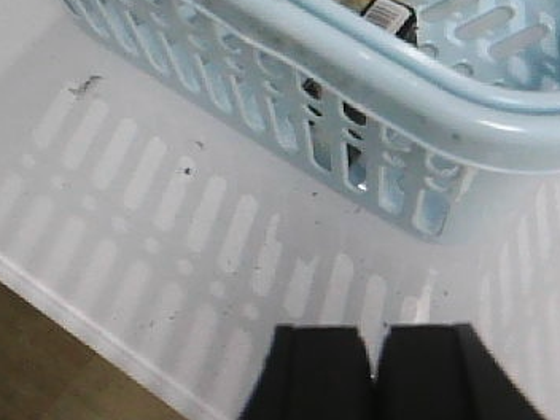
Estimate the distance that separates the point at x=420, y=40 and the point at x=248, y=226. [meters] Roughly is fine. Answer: Somewhere around 0.14 meters.
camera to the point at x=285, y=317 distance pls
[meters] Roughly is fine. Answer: It's roughly 0.37 meters from the lens.
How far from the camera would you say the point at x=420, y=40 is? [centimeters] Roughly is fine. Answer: Looks like 42 centimeters.
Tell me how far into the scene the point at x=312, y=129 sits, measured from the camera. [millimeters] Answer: It's 346 millimeters away.
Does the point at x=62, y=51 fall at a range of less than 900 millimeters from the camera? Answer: yes
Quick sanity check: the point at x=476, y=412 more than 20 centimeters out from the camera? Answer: no
